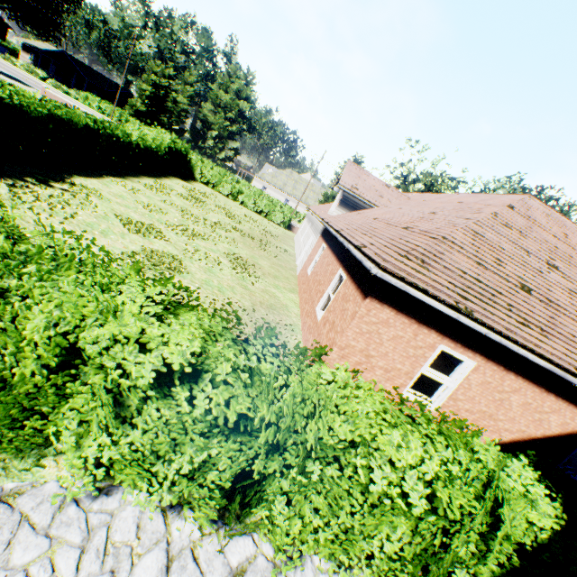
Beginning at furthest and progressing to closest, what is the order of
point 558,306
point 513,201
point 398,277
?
point 513,201 → point 558,306 → point 398,277

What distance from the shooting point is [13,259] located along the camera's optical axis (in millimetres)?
2738

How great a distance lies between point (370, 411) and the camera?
3.14 meters

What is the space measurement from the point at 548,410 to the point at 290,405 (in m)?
8.01

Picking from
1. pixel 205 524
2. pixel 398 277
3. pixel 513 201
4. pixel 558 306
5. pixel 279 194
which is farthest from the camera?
pixel 279 194

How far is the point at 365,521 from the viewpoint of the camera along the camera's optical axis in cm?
322

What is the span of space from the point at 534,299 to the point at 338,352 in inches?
206

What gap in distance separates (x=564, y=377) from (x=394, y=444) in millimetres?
6121

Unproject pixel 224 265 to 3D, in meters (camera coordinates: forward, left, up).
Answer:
(12.05, 2.65, 0.96)

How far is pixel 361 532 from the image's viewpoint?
3.46m

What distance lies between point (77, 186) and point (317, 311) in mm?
10636

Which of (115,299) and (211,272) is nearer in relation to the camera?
(115,299)

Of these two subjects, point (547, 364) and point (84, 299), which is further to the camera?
point (547, 364)

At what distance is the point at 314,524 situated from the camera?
3.17m

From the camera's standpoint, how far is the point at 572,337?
23.5 ft

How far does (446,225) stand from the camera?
26.7 feet

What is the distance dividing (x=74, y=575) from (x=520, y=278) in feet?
32.3

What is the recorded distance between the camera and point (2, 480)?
293 cm

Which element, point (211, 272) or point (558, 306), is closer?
point (558, 306)

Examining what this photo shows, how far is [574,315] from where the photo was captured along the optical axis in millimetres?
7711

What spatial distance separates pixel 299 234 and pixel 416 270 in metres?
21.2

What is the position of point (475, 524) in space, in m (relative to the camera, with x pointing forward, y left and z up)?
(3.33, -2.16, -2.72)

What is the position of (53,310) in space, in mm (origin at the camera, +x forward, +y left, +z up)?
(2428, 1976, -186)
